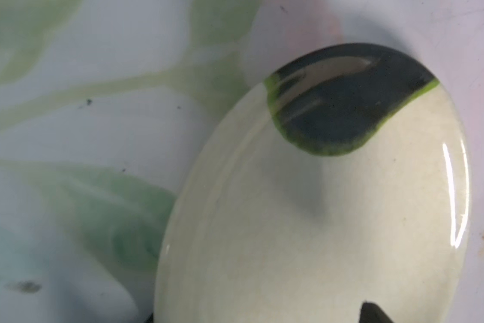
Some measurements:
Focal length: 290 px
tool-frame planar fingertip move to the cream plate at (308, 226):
right 0.7in, up 0.3in
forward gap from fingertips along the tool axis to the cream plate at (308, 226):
1.1in
